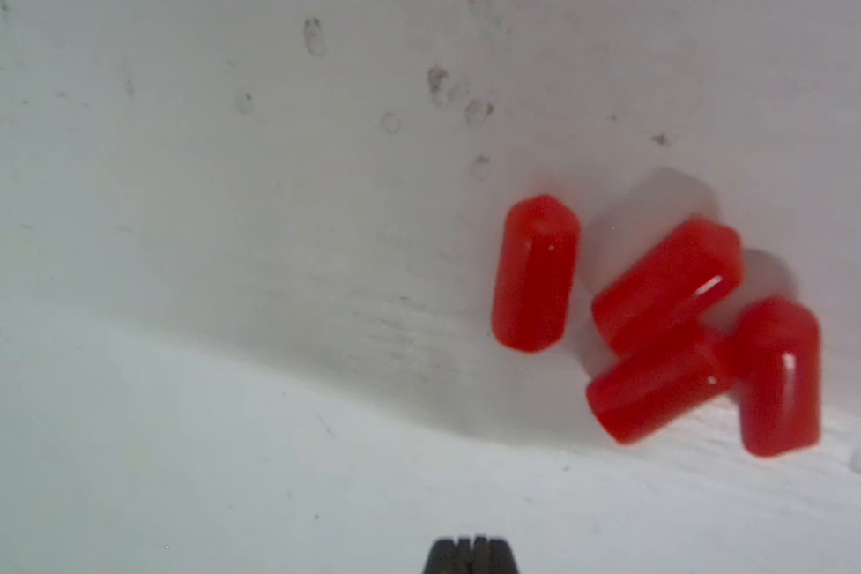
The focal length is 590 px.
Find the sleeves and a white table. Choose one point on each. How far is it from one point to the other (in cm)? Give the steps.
Sleeves: pixel (667, 280), depth ≈ 9.0 cm
White table: pixel (11, 351), depth ≈ 12.9 cm
Gap across the image ≈ 13.2 cm
Depth gap = 12.9 − 9.0 = 3.9 cm
Distance = √(gap across the image² + depth gap²) = √(13.2² + 3.9²) = 13.8 cm
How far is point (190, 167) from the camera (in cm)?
10.7
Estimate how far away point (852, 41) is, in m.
0.082
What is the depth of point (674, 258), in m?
0.089
